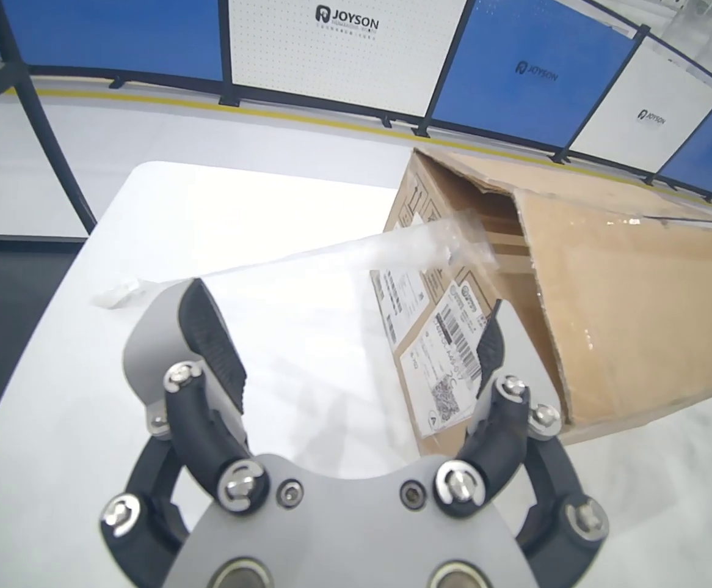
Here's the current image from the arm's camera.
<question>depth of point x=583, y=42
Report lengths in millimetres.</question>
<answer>Maybe 1990 millimetres.</answer>
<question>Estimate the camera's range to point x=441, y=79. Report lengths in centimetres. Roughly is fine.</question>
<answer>Approximately 214 centimetres.</answer>
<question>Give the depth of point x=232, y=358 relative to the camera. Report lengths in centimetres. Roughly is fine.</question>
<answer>That's 11 centimetres.</answer>
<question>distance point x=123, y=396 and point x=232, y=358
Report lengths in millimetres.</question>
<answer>Looks like 202 millimetres.</answer>
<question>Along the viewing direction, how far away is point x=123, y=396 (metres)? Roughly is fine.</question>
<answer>The camera is 0.23 metres from point x=123, y=396.</answer>
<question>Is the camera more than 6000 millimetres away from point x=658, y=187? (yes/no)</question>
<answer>No</answer>
